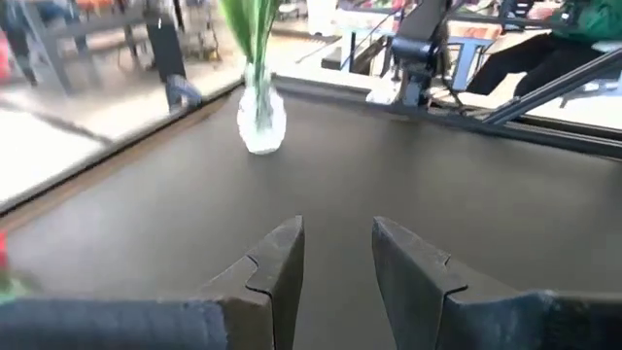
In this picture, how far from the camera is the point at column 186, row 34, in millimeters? I'd estimate 4212 mm.
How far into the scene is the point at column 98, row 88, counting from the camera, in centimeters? Roughly 311.0 cm.
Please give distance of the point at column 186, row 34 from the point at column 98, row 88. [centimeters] Around 157.9 cm.
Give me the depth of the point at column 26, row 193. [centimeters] It's 38.8 cm away.
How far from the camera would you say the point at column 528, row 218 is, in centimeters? That's 36.7 cm.
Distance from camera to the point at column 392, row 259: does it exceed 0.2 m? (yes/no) no
